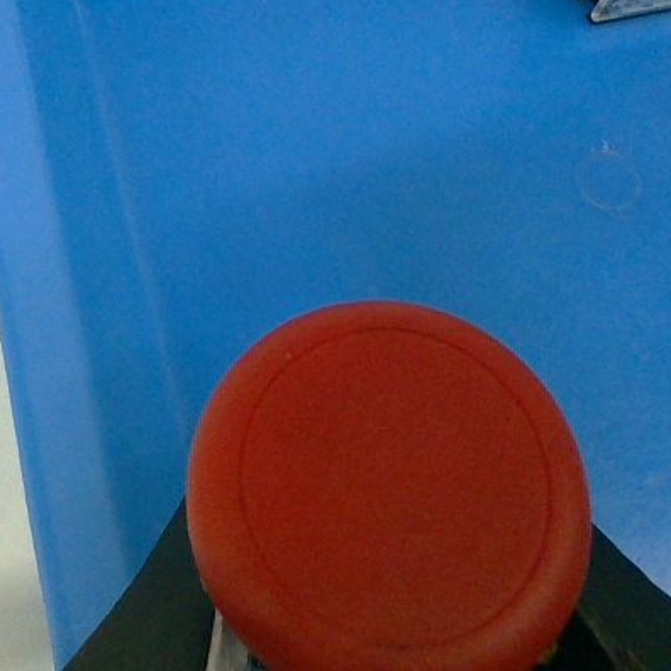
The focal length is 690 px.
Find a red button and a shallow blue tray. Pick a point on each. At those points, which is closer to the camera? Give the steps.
Red button: pixel (388, 500), depth ≈ 6.3 cm
Shallow blue tray: pixel (268, 90), depth ≈ 17.1 cm
Depths: 6.3 < 17.1
Answer: red button
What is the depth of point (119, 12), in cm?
17.8
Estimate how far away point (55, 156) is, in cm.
13.3
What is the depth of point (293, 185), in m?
0.161
